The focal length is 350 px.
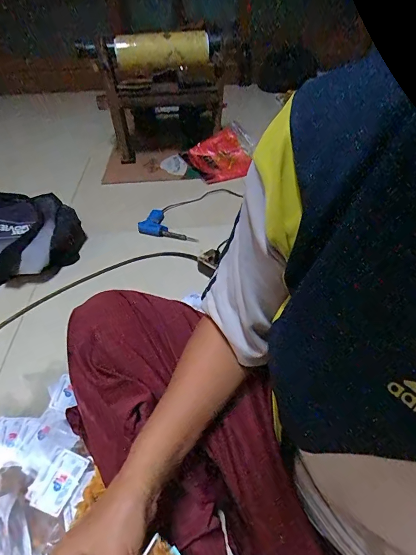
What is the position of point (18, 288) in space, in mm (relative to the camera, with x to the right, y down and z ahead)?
(-444, 25, 821)

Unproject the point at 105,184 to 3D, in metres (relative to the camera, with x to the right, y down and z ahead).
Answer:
(-0.339, -0.306, 1.161)

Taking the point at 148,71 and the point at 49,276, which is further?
the point at 148,71

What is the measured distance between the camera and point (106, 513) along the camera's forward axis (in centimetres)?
28.6

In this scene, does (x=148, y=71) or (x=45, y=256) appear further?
(x=148, y=71)

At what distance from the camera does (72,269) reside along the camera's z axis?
0.892m

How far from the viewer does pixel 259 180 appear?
25.4 cm

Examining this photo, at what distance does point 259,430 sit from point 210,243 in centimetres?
62.5

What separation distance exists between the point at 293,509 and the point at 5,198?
36.29 inches

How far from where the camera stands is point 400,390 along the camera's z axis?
20.0 cm

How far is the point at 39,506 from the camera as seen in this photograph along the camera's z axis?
0.428 m

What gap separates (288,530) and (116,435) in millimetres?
208

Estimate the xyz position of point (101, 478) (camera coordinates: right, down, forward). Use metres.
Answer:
(-0.132, 0.249, 0.436)

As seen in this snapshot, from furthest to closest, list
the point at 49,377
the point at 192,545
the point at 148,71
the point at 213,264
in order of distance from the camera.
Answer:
1. the point at 148,71
2. the point at 213,264
3. the point at 49,377
4. the point at 192,545

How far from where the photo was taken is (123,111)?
3.883 ft

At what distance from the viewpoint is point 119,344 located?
1.402ft

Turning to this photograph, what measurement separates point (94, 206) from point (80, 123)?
0.912 feet

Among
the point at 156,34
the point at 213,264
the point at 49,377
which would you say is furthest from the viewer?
the point at 156,34

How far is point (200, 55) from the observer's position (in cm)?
125.8

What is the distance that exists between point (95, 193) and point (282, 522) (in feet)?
3.615

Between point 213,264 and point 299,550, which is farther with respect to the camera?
point 213,264

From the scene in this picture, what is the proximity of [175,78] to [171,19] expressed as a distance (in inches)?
6.32

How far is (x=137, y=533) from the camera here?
276mm
